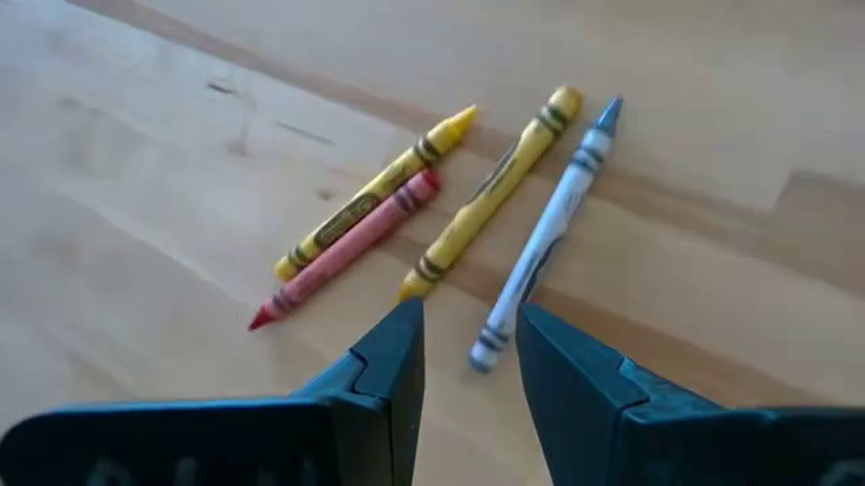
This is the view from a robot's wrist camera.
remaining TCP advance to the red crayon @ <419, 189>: 5 cm
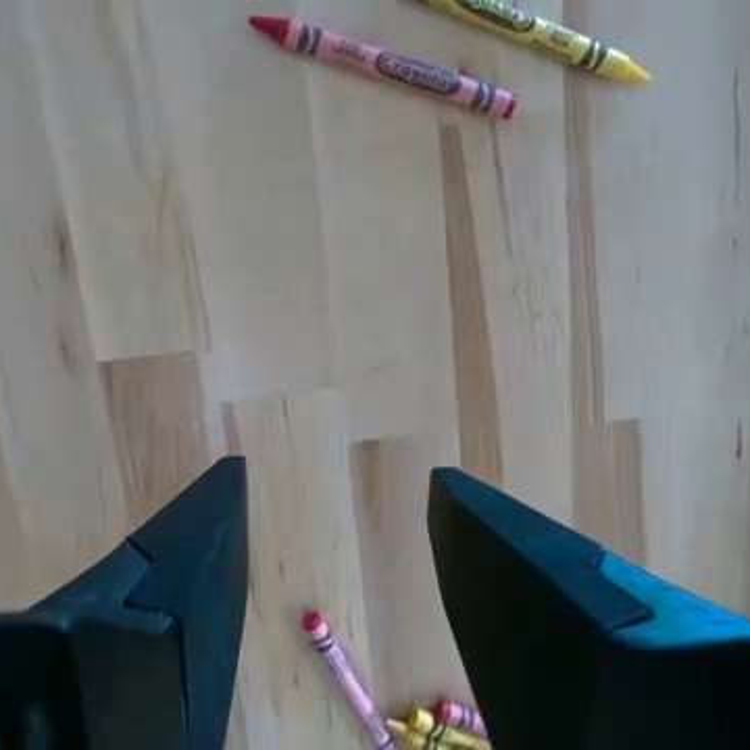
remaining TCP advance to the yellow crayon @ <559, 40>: 15 cm
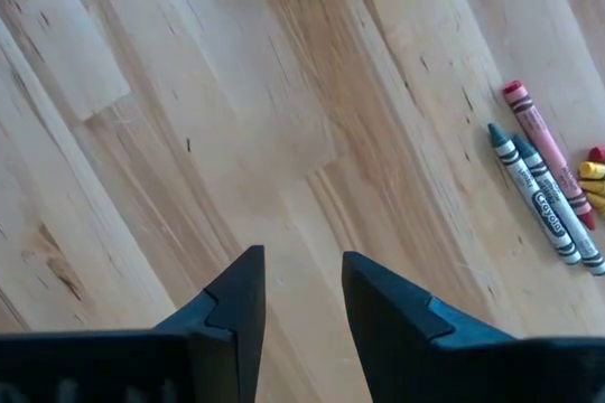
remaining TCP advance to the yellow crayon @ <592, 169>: 9 cm
